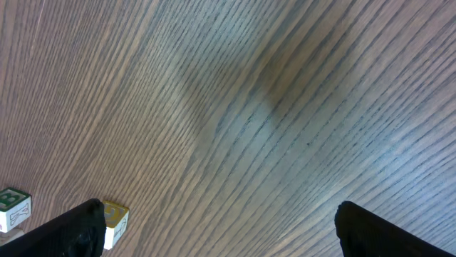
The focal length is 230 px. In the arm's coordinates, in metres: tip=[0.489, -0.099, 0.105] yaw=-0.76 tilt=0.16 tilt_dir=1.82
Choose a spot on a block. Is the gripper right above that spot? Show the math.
Block: at (15, 199)
Where the gripper would land: (243, 125)
Gap right in the image ≈ -0.253 m
Gap up in the image ≈ -0.100 m
Image right, in the arm's axes = (cos(yaw), sin(yaw)) = (cos(-0.76), sin(-0.76)) = (0.725, -0.689)
Image up, in the arm's axes = (-sin(yaw), cos(yaw)) = (0.689, 0.725)
Move = gap right · image right + gap up · image up = -0.253 · (0.725, -0.689) + (-0.100) · (0.689, 0.725) = (-0.252, 0.102) m
Goal = tip + move = (0.489, -0.099) + (-0.252, 0.102) = (0.237, 0.003) m
Distance to move = √((-0.252)² + 0.102²) = 0.272 m
Lined up (within 0.02 m)? 0.272 ≥ 0.02, so no
